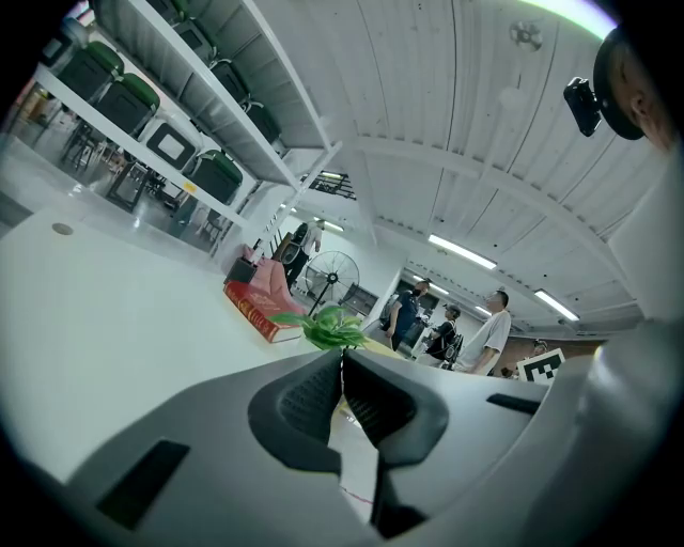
**Question:** Please identify which of the spot at pixel (492, 274) and the spot at pixel (275, 146) is nearest the camera. Use a full sentence.
**Answer:** Between the spot at pixel (492, 274) and the spot at pixel (275, 146), the one that comes first in depth is the spot at pixel (275, 146).

**Question:** Is the spot at pixel (374, 212) more distant from the camera than 1 m?
**Answer:** Yes

**Question:** distance from camera to the spot at pixel (238, 205)? (in metres) Use a full sentence.
**Answer:** In this image, the depth of the spot at pixel (238, 205) is roughly 1.31 m.

**Question:** When you look at this picture and think about how far things are from the camera, which would you say is nearer, the spot at pixel (245, 215) or the spot at pixel (222, 221)? Use a full sentence.
**Answer:** From the camera's viewpoint, the closer of the spot at pixel (245, 215) and the spot at pixel (222, 221) is the spot at pixel (245, 215).

**Question:** Please verify whether the lens is less than 0.6 m from the spot at pixel (288, 156).
**Answer:** No

**Question:** Can you estimate how far the spot at pixel (222, 221) is from the spot at pixel (238, 205)? (in metres) Use a full sentence.
**Answer:** A straight line from the spot at pixel (238, 205) to the spot at pixel (222, 221) would be 2.45 m long.

